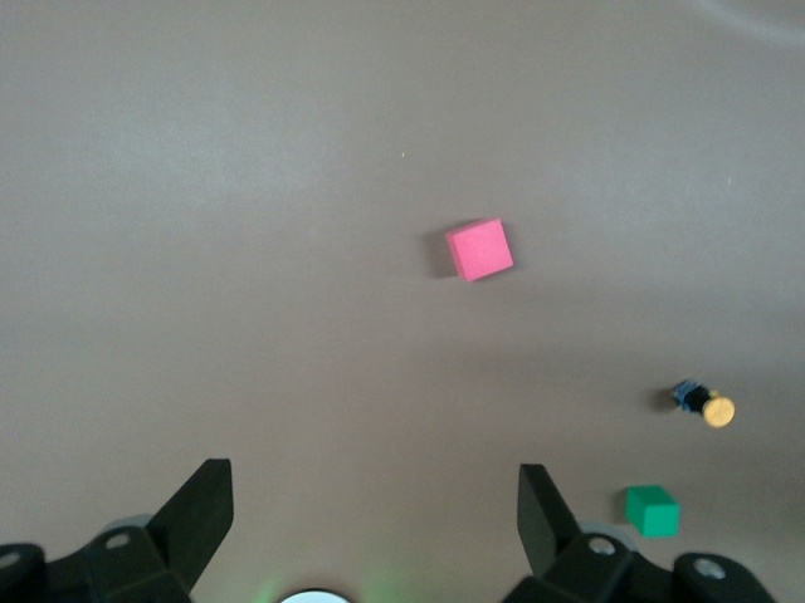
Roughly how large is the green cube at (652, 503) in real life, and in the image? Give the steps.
Physical span ≈ 7.1 cm
Edges: (652, 485), (652, 537)
Span in the image = 537 - 485 = 52 px
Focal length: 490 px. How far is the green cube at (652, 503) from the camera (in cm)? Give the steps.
Distance from the camera = focal length * physical span / span in the image = 490 * 7.1 / 52 = 66.9 cm
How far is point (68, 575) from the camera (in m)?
0.10
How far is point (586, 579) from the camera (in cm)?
9.4
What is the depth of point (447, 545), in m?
0.72
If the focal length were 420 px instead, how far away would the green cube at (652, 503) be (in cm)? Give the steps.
Distance from the camera = focal length * physical span / span in the image = 420 * 7.1 / 52 = 57.3 cm
